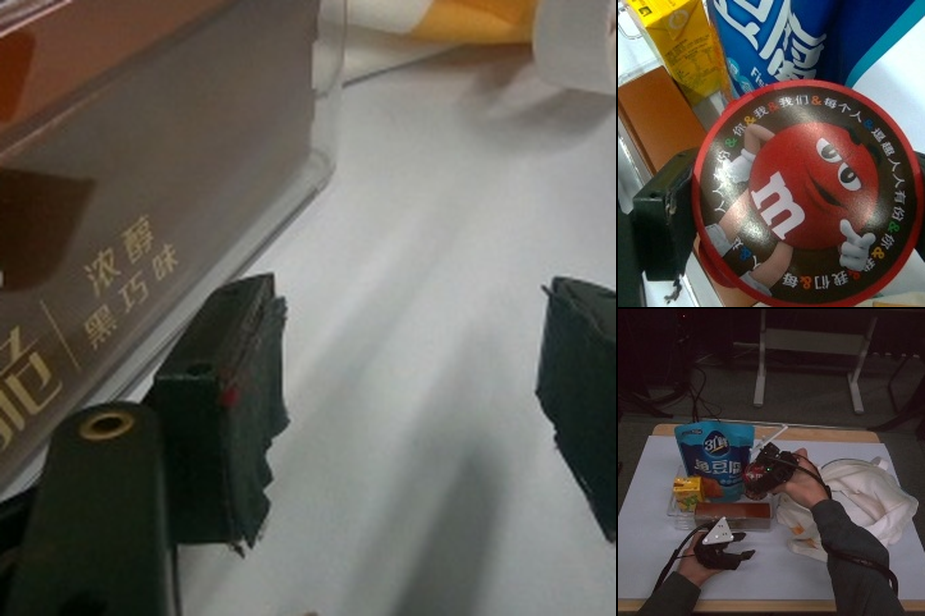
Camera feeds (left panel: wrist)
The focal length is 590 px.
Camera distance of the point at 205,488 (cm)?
I'd say 7.4 cm.
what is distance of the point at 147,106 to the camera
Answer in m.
That's 0.097 m.
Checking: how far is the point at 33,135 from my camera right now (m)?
Close to 0.081 m.
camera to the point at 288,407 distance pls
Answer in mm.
Estimated at 124 mm.
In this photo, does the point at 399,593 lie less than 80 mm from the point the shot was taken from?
No
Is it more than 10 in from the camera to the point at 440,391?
No
